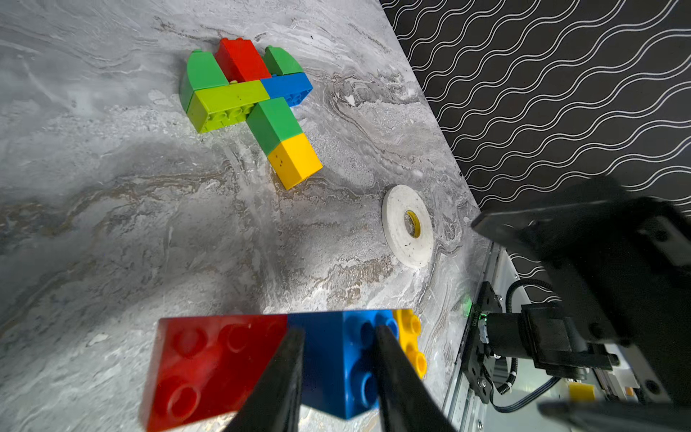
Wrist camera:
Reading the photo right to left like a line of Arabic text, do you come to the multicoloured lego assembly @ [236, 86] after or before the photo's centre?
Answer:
after
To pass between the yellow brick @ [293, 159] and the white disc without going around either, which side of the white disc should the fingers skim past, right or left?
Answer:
left
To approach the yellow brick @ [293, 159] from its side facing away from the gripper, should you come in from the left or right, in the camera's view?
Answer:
left
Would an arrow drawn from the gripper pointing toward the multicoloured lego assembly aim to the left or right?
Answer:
left
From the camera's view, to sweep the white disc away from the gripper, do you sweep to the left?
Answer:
no
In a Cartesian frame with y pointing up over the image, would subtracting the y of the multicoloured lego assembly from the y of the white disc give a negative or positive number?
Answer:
negative
